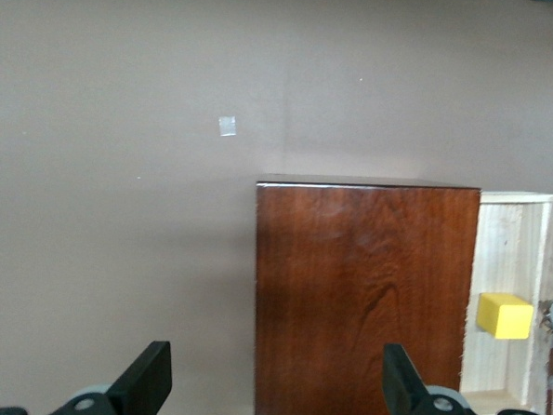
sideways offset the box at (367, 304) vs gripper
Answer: Probably 8.8 cm to the right.
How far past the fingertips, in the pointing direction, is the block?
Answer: Around 31.7 cm to go.
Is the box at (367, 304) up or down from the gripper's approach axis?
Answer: Go down.
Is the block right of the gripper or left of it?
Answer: Right, I think.
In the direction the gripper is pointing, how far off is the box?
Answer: Still 25.2 cm.
